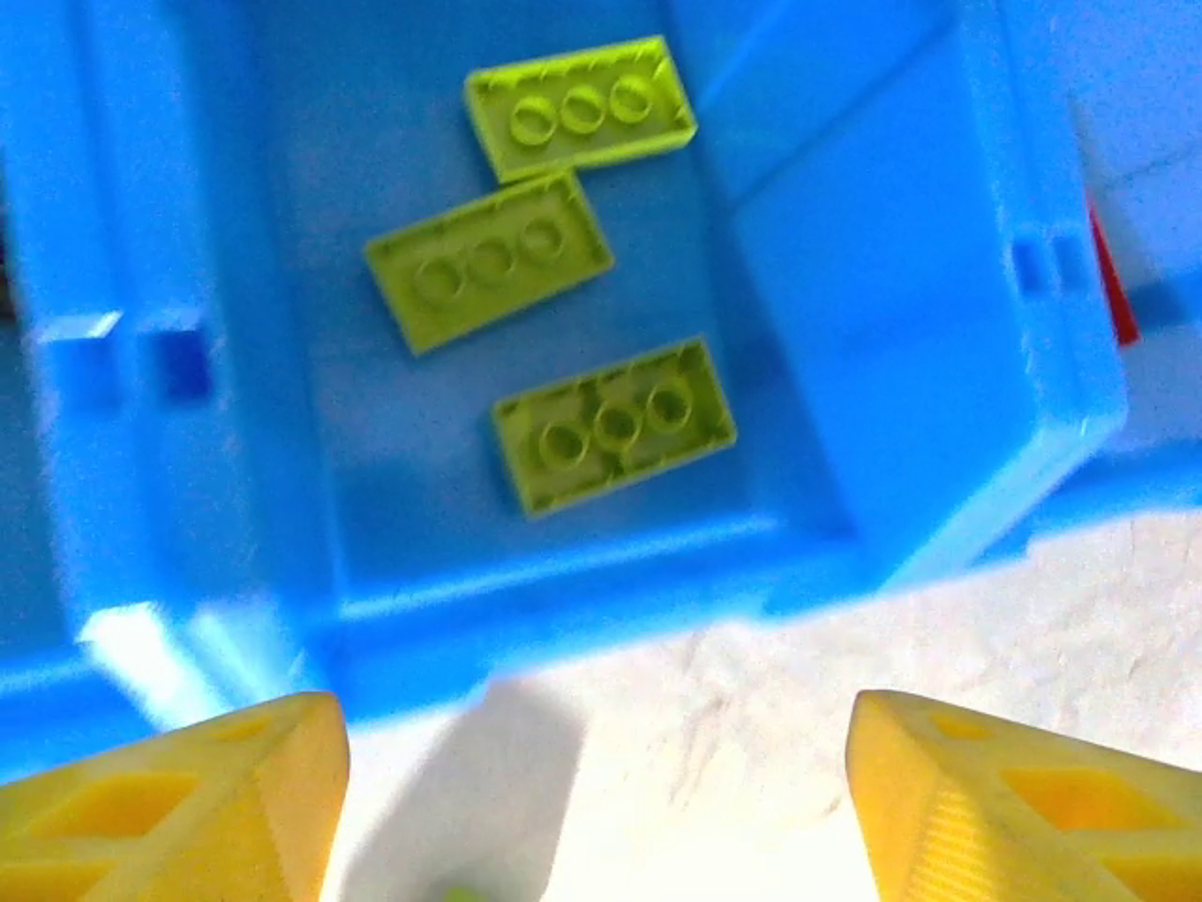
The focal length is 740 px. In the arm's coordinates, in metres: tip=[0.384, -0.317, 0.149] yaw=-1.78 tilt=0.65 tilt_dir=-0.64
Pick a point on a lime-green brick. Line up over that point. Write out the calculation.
Lime-green brick: pixel (583, 436)
Going straight down, the gripper lands at: (496, 658)
Offset right in the picture ~ 0.029 m
Offset up in the picture ~ 0.053 m
Picture right, in the arm's axes = (cos(yaw), sin(yaw)) = (cos(-1.78), sin(-1.78)) = (-0.208, -0.978)
Picture up, in the arm's axes = (-sin(yaw), cos(yaw)) = (0.978, -0.208)
Move = offset right * picture right + offset up * picture up = 0.029 * (-0.208, -0.978) + 0.053 * (0.978, -0.208) = (0.046, -0.039) m
New position = tip + move = (0.384, -0.317) + (0.046, -0.039) = (0.430, -0.356) m
Distance to move = sqrt(0.046**2 + (-0.039)**2) = 0.060 m
Already lined up (within 0.02 m)? 0.060 >= 0.02, so no
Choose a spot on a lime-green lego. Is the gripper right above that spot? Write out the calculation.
Lime-green lego: pixel (607, 104)
Going straight down, the gripper lands at: (496, 658)
Offset right in the picture ~ 0.040 m
Offset up in the picture ~ 0.156 m
Picture right, in the arm's axes = (cos(yaw), sin(yaw)) = (cos(-1.78), sin(-1.78)) = (-0.208, -0.978)
Picture up, in the arm's axes = (-sin(yaw), cos(yaw)) = (0.978, -0.208)
Move = offset right * picture right + offset up * picture up = 0.040 * (-0.208, -0.978) + 0.156 * (0.978, -0.208) = (0.144, -0.072) m
New position = tip + move = (0.384, -0.317) + (0.144, -0.072) = (0.528, -0.389) m
Distance to move = sqrt(0.144**2 + (-0.072)**2) = 0.161 m
Lined up (within 0.02 m)? 0.161 >= 0.02, so no
